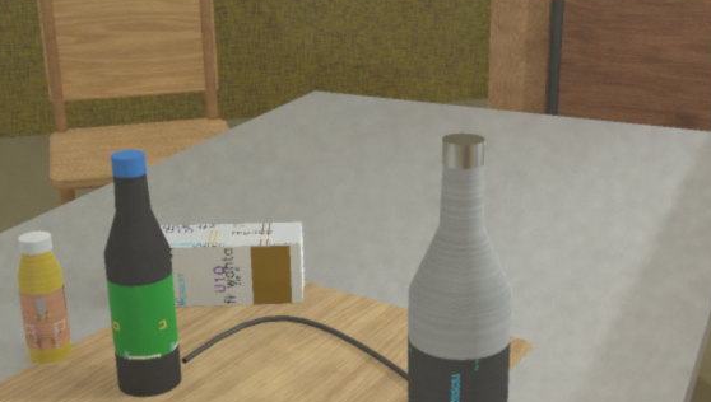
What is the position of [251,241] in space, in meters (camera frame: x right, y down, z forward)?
(-0.116, 0.045, 1.118)

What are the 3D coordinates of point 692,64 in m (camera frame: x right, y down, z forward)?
(0.726, -0.295, 2.099)

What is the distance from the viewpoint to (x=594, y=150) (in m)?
1.683

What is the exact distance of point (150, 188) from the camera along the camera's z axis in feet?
5.003

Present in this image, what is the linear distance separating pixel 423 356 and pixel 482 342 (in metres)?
0.045

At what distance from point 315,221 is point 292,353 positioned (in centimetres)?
38.0

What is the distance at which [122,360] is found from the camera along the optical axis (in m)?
0.939

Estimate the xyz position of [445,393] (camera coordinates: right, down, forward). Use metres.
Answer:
(0.064, 0.138, 0.706)

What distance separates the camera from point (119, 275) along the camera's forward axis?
906mm

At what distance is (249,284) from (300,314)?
69 mm

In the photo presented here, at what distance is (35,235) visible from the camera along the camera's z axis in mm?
991

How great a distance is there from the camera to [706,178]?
60.31 inches

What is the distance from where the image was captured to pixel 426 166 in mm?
1614

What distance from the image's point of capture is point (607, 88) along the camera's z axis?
7.243 ft

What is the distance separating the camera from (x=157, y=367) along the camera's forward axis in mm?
939
